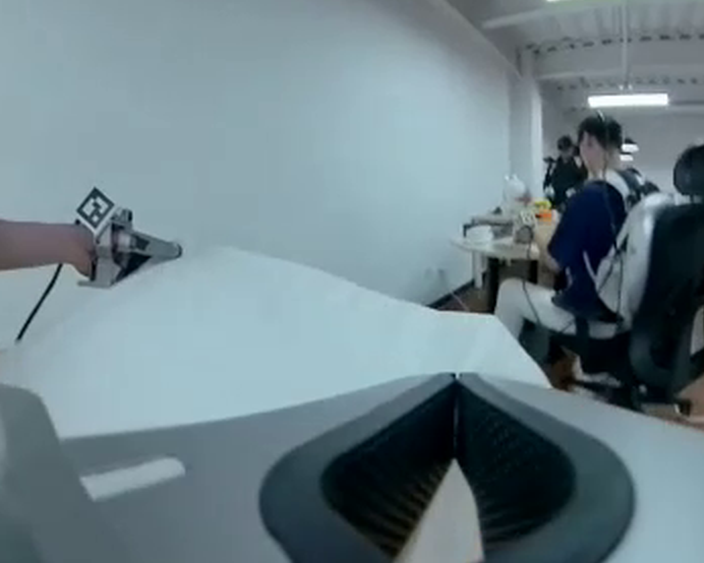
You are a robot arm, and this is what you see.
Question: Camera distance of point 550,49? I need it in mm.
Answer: 2731 millimeters

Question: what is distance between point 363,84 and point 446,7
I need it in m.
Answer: 1.165 meters

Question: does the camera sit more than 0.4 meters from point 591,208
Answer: yes

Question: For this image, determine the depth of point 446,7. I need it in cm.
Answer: 176.2 centimeters

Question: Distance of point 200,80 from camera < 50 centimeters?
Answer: no

